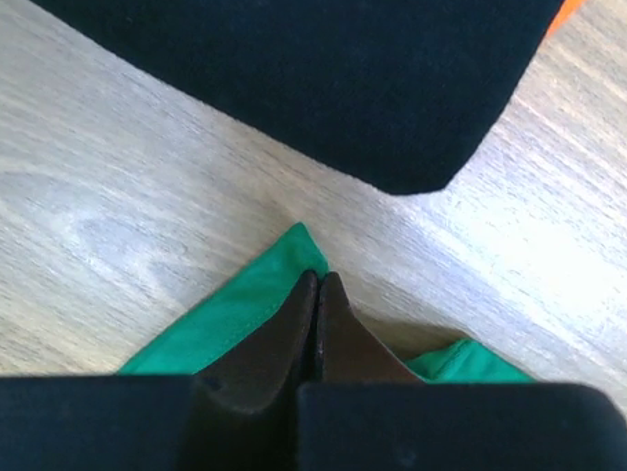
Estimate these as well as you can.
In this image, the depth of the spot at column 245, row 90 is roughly 2.9 inches.
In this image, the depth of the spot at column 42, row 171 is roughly 6.2 inches.
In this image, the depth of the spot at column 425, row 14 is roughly 2.6 inches.
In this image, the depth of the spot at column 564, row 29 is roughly 6.0 inches.
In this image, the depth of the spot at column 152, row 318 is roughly 6.7 inches.
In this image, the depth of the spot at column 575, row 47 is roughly 6.1 inches.
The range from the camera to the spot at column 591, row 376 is 7.3 inches.
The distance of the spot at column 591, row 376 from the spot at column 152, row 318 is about 5.9 inches.
